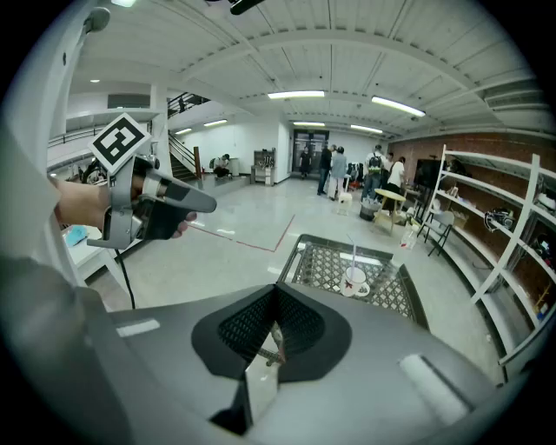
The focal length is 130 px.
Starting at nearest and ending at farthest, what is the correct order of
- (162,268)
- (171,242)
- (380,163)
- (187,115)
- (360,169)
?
1. (162,268)
2. (171,242)
3. (380,163)
4. (187,115)
5. (360,169)

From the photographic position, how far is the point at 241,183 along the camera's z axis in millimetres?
4533

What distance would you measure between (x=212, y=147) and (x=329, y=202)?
209.05 inches

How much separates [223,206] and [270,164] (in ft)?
8.280

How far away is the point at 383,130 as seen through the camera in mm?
3594

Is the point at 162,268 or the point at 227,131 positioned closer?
the point at 162,268

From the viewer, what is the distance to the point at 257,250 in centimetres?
160.4

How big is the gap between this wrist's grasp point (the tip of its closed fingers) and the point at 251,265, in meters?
1.373

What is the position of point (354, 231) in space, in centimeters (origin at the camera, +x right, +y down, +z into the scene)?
(133.4, 21.3, 206.9)

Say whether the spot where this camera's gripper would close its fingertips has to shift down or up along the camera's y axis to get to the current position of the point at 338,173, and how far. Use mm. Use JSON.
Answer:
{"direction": "up", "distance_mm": 1272}

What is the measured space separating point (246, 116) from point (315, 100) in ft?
8.600

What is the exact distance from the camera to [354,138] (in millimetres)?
4902

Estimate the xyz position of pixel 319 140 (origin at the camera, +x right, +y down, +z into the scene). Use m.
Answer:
(1.955, -3.630, 5.346)

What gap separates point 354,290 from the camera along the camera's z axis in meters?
0.374

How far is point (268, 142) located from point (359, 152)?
4182 millimetres

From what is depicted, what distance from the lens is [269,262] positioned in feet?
4.719

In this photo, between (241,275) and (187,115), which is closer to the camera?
(241,275)

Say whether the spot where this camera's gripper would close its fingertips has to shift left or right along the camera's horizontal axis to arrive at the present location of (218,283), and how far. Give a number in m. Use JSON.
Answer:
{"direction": "left", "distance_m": 0.553}

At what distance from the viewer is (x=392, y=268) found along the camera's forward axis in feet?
1.693

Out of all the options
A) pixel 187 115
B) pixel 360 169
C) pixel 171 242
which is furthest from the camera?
pixel 360 169

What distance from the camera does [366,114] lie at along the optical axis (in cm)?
314.8

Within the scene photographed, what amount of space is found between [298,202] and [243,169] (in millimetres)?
3144

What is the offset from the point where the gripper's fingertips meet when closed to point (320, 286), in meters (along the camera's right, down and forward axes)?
(0.177, 0.211, 0.362)

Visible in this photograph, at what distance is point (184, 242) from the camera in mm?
1645

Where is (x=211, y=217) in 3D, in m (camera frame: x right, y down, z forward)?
(-1.249, -0.030, 2.362)

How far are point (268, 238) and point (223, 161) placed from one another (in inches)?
152.77

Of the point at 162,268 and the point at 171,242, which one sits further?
the point at 171,242
